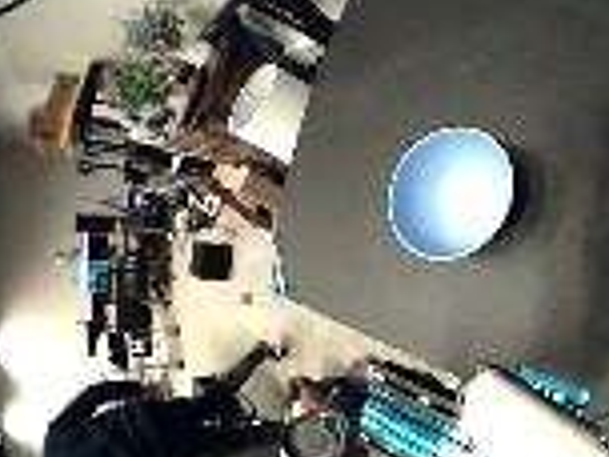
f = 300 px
Is pixel (522, 342) or is pixel (322, 214) the farther one from the camera?
=> pixel (322, 214)
Tell me how far into the scene the bowl at (450, 194) sits, measured from the camera. Give it in m. A rough figure will do. Just the number.
=> 0.40
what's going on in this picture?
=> a light blue bowl sits on a dark grey surface, with a cluttered room, a green plant and some teal and black gripper parts around it.
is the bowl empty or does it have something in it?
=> it looks empty
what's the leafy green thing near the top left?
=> it's a plant.
